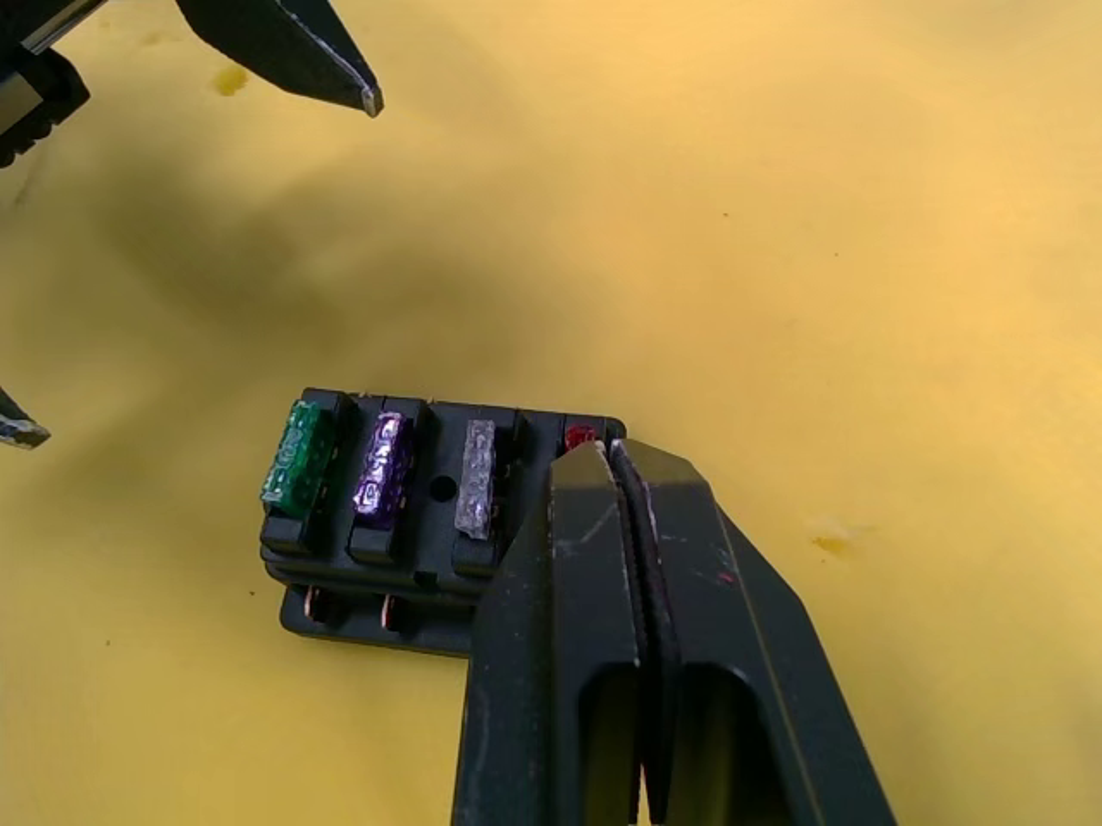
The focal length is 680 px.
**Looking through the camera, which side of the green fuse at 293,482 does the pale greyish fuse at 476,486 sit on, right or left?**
right

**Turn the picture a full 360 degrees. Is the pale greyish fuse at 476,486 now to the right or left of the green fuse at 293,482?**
right

